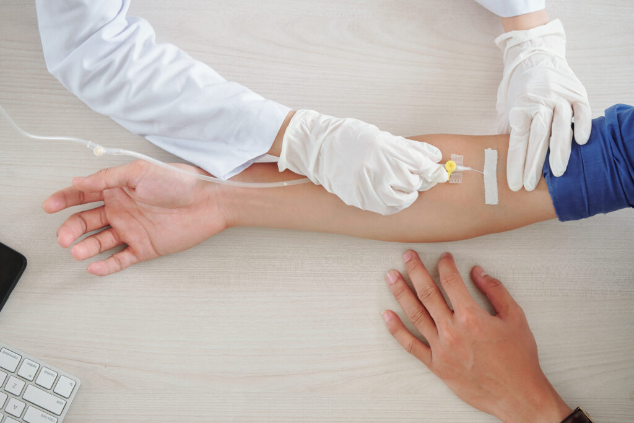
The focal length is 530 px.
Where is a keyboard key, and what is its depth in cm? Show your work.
Location: (44, 399)
Opposite edges: (25, 391), (63, 408)
Apparent span = √((63 - 25)² + (408 - 391)²) = 42 px
Actual span ≈ 4.3 cm
Distance from the camera = focal length × actual span / apparent span = 530 × 4.3 / 42 = 54.3 cm
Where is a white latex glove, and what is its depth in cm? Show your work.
Location: (539, 103)
Opposite edges: (534, 187), (538, 26)
Apparent span = √((538 - 534)² + (187 - 26)²) = 161 px
Actual span ≈ 16.2 cm
Distance from the camera = focal length × actual span / apparent span = 530 × 16.2 / 161 = 53.3 cm
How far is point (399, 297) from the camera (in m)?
0.566
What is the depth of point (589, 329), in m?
0.571
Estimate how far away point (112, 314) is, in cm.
55.8
